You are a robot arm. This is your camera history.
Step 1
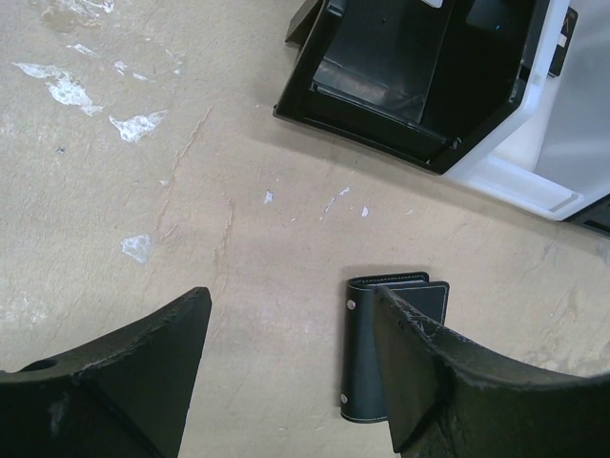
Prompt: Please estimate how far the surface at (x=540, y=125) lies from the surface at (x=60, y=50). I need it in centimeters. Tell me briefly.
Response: Straight line: 34.6 centimetres.

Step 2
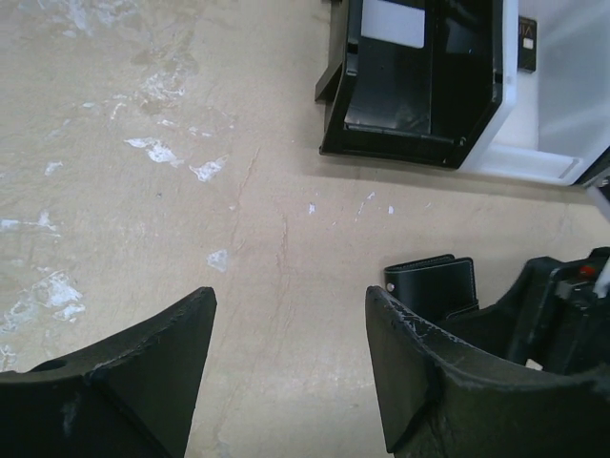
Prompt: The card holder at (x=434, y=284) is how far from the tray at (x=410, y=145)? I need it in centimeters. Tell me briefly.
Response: Around 11.7 centimetres, point to point.

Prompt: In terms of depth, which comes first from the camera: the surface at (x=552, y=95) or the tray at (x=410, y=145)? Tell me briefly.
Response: The tray at (x=410, y=145), I think.

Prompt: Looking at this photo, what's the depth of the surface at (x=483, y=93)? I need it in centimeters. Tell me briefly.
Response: I'd say 27.2 centimetres.

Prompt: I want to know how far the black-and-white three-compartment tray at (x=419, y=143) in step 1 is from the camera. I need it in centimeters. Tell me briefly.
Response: Depth: 22.7 centimetres.

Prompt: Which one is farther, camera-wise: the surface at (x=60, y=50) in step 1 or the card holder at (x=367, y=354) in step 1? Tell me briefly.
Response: The card holder at (x=367, y=354) in step 1, I'd say.

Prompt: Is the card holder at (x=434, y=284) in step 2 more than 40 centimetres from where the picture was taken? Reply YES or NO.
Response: NO.

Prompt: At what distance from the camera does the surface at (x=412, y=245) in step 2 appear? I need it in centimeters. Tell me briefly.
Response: It's about 32.8 centimetres away.

